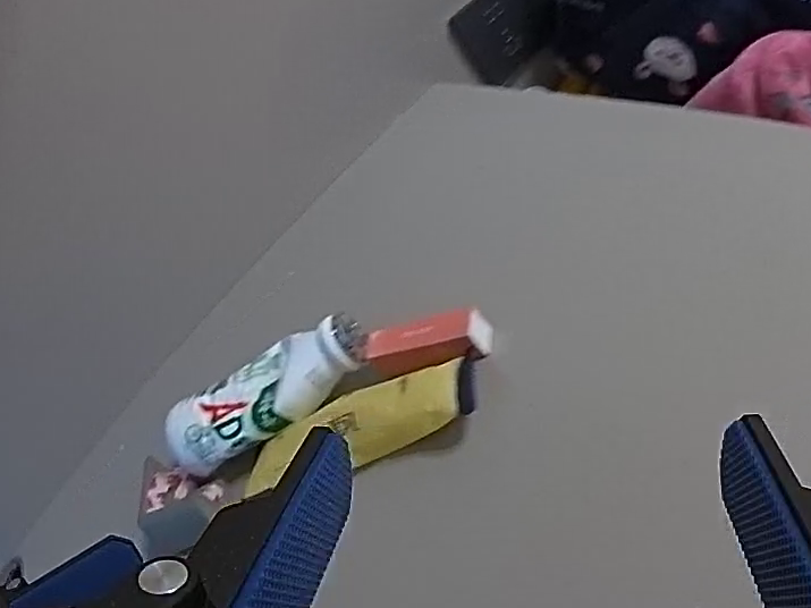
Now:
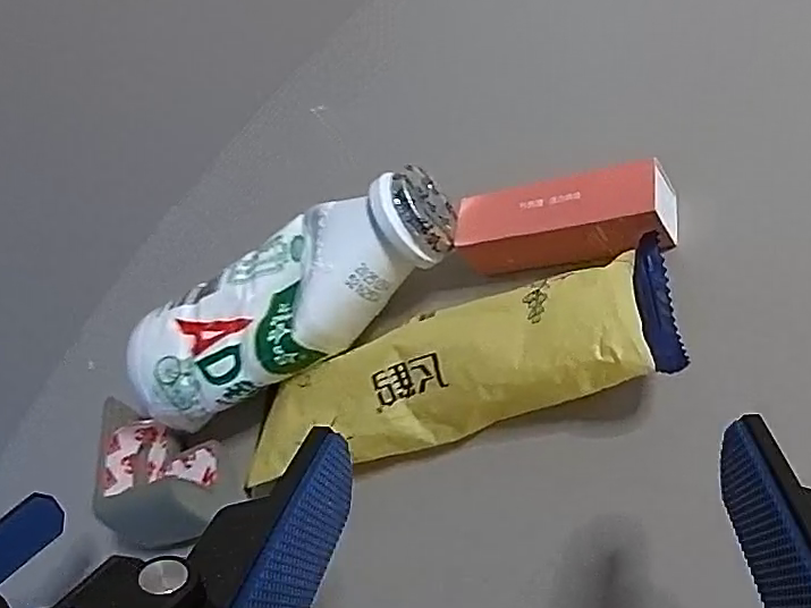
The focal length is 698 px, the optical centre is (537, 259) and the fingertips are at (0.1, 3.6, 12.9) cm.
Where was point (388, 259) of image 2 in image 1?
[329, 366]
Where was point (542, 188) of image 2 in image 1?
[414, 324]
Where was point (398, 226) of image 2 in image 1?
[335, 347]
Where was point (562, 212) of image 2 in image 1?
[423, 337]
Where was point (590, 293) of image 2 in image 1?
[430, 378]
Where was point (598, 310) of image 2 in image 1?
[433, 386]
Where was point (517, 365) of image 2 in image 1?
[392, 415]
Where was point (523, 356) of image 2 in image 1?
[395, 411]
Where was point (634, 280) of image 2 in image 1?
[456, 372]
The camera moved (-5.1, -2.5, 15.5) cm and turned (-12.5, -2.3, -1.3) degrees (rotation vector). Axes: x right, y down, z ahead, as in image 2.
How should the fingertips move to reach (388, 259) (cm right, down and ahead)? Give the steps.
Same point in image 1: (329, 366)
Lens distortion: too large to triangulate
Depth ≈ 20.8 cm
Right of the camera = (x - centre x) × depth / focal length = (388 - 537) × 20.8 / 698 = -4.4 cm
Down from the camera = (y - centre y) × depth / focal length = (259 - 259) × 20.8 / 698 = 0.0 cm
From the fingertips = (right, down, depth) - fingertips = (-4.4, 0.0, 20.8) - (0.1, 3.6, 12.9) = (-4.5, -3.6, 7.9) cm
Between the fingers? no
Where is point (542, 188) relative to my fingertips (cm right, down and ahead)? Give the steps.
Same point in image 1: (414, 324)
Lens distortion: small
Without the rotation = (414, 324) rotated by (12.5, 2.3, 1.3) degrees = (443, 169)
Parallax in x = 443 - 542 = -99 px
Pixels from centre = 443 - 537 = -94 px
Depth = (focal length × move right - pixels from centre × move ahead) / parallax = (698 × (-5.1) - (-94) × 15.5) / (-99) = (-3559.8 - (-1457)) / (-99) = -2102.8 / (-99) = 21.2 cm
Right of the camera = (x - centre x) × depth / focal length = (542 - 537) × 21.2 / 698 = 0.2 cm
Down from the camera = (y - centre y) × depth / focal length = (188 - 259) × 21.2 / 698 = -2.2 cm
From the fingertips = (right, down, depth) - fingertips = (0.2, -2.2, 21.2) - (0.1, 3.6, 12.9) = (0.1, -5.8, 8.3) cm
Between the fingers? no
